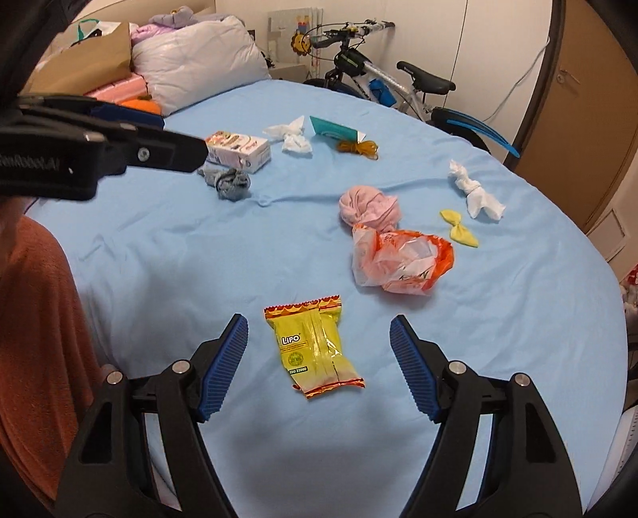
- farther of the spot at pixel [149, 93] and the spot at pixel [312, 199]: spot at pixel [149, 93]
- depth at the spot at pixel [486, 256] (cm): 27
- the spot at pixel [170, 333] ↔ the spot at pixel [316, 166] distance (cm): 30
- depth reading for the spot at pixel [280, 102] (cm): 57
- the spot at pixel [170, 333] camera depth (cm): 20
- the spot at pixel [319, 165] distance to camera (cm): 37
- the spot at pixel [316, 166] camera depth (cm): 36
